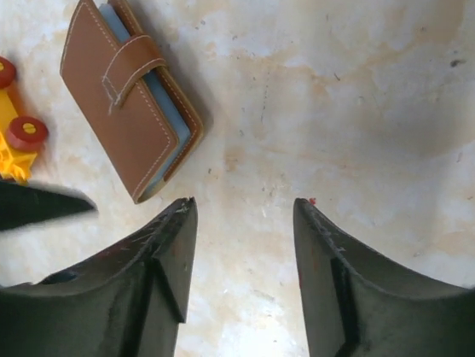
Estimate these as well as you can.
Looking at this frame, should the TCP go left to align with the yellow toy brick?
Yes.
Which direction, left or right, aligns the end effector with the card holder at <109, 67>?
I'd say left.
How far must the jaws travel forward to reach the level of the card holder at <109, 67>?
Around 83 mm to go.
Tell me the along-axis distance from the gripper's tips to the yellow toy brick.
It's 113 mm.
